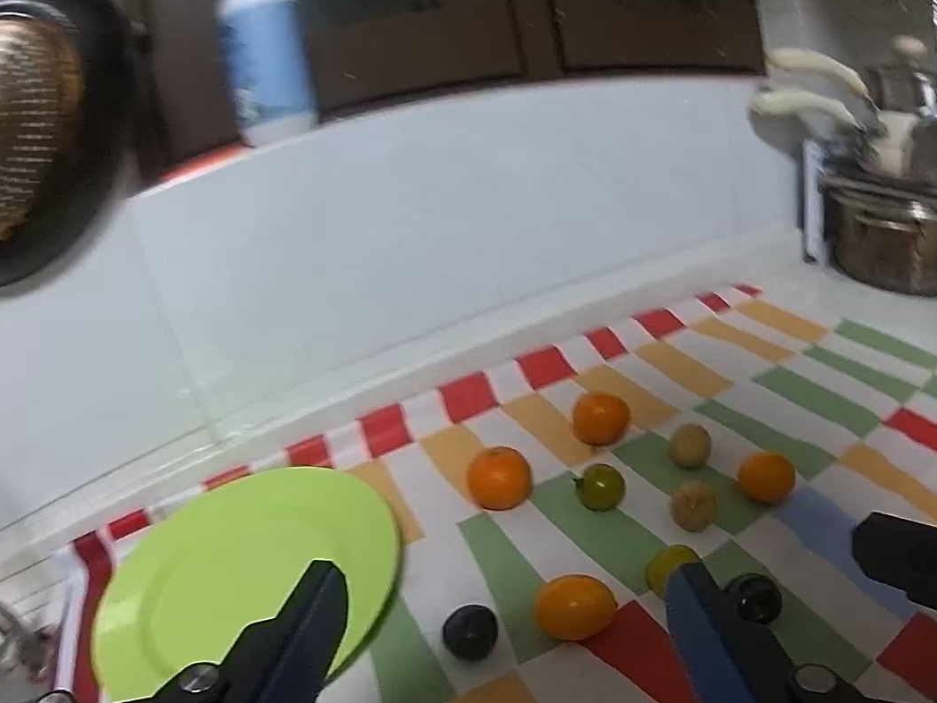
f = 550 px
Query: Between saying the plate located at x=218, y=563 is on the photo's right and saying it is on the photo's left, which is the mistake, the second or the first?
Result: The first
Query: Relative to the plate located at x=218, y=563, is steering to the left a move toward or away from it?
Result: Toward
